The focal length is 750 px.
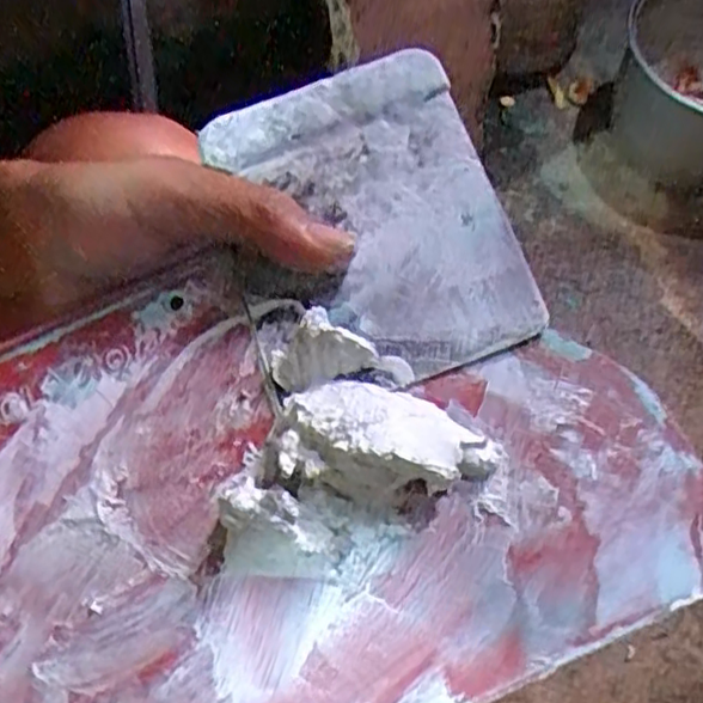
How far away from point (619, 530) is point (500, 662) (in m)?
0.043

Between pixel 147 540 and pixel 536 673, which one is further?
pixel 147 540

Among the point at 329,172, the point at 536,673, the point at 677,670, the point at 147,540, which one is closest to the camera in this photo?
the point at 536,673

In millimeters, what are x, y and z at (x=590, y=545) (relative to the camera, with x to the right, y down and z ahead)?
(58, 47, 182)

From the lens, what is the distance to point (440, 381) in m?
0.199

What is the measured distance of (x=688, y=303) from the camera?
0.830 meters

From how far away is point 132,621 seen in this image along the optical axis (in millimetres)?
192

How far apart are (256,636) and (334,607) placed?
0.067ft

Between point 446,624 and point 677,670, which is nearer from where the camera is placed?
point 446,624

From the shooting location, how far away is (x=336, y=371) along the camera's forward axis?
7.99 inches

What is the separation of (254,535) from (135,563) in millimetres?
35

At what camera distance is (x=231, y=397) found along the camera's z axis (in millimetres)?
209

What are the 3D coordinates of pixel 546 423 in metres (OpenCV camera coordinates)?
(0.050, 0.019, 0.192)

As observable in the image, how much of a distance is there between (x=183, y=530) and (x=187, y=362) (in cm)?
4.7

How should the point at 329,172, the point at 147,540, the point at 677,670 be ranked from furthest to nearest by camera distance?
1. the point at 677,670
2. the point at 329,172
3. the point at 147,540

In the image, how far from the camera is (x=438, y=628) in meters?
0.181

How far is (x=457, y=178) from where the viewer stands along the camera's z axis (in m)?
0.216

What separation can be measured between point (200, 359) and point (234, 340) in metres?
0.011

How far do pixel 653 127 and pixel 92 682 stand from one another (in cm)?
60.9

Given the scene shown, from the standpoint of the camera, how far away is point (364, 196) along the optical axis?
8.79 inches

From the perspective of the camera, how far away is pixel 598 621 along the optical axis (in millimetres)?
177

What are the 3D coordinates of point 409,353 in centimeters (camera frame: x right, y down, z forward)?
(1.6, 0.0, 20.2)
